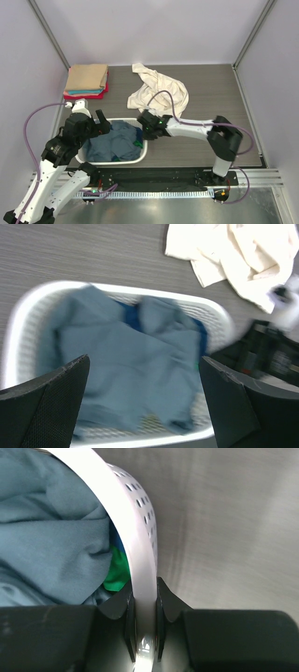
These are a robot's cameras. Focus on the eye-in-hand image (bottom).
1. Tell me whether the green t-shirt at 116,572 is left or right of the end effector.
left
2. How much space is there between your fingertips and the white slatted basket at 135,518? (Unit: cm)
8.0 cm
